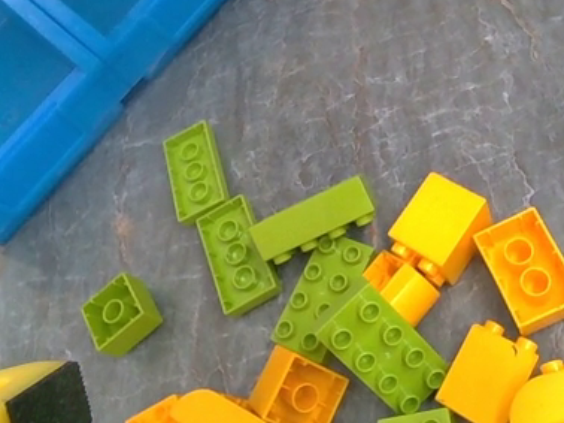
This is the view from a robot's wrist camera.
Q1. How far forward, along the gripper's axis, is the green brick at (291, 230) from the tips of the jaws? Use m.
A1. 0.189 meters.

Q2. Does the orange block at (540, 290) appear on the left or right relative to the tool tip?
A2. Right.

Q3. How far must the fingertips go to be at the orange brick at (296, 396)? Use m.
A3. 0.189 meters.

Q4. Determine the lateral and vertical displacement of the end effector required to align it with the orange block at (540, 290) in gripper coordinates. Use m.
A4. 0.076 meters to the right / 0.088 meters down.

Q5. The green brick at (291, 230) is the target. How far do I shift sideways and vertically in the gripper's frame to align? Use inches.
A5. 1.6 inches to the left / 3.4 inches down.

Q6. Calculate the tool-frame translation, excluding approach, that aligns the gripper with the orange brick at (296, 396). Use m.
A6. 0.034 meters to the left / 0.136 meters down.

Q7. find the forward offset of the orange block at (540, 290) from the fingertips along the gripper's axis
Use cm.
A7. 14.3 centimeters.

